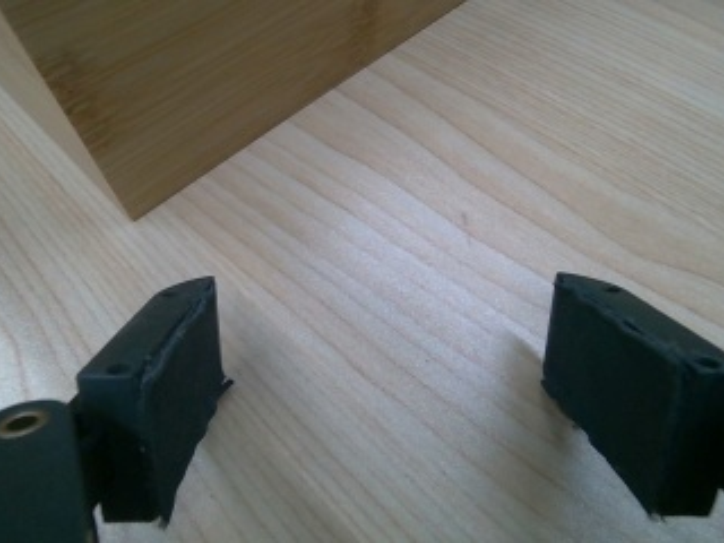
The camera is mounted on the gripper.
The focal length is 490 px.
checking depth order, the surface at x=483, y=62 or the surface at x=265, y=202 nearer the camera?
The surface at x=265, y=202 is closer.
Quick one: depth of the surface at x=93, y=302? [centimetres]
It's 10.9 cm away.
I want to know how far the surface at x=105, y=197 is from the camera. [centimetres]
12.4 cm or so.
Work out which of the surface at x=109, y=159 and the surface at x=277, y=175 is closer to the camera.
The surface at x=109, y=159 is closer.
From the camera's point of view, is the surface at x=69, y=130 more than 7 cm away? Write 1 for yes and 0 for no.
1
